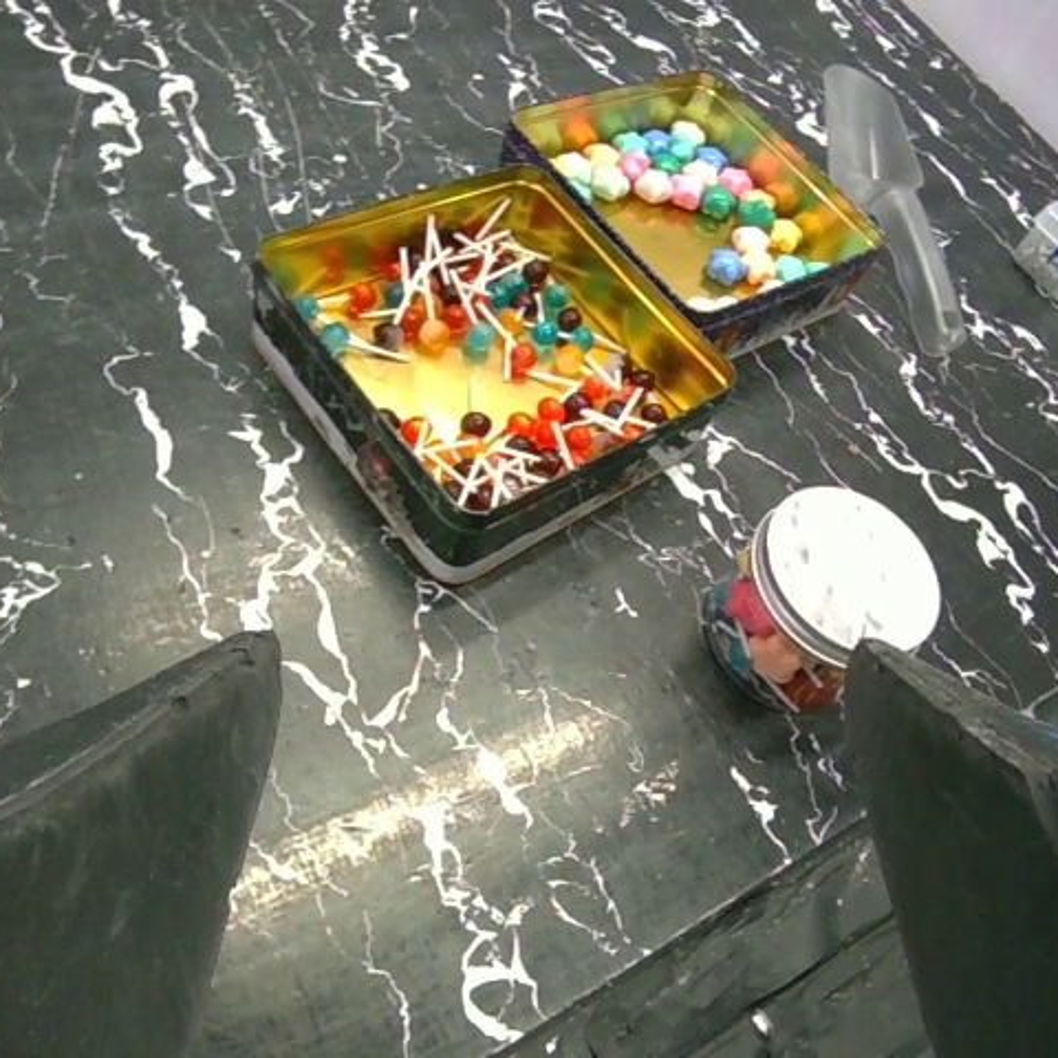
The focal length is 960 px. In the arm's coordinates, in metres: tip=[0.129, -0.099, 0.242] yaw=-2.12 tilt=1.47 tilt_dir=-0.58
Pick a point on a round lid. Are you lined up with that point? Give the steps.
Round lid: pixel (847, 560)
Going straight down, the gripper lands at: (378, 937)
Offset right in the picture ~ 0.171 m
Offset up in the picture ~ 0.146 m
Picture right, in the arm's axes = (cos(yaw), sin(yaw)) = (cos(-2.12), sin(-2.12)) = (-0.522, -0.853)
Picture up, in the arm's axes = (-sin(yaw), cos(yaw)) = (0.853, -0.522)
Move = offset right * picture right + offset up * picture up = 0.171 * (-0.522, -0.853) + 0.146 * (0.853, -0.522) = (0.035, -0.222) m
Goal = tip + move = (0.129, -0.099) + (0.035, -0.222) = (0.164, -0.321) m
Distance to move = sqrt(0.035**2 + (-0.222)**2) = 0.225 m
Lined up (within 0.02 m)? 0.225 >= 0.02, so no
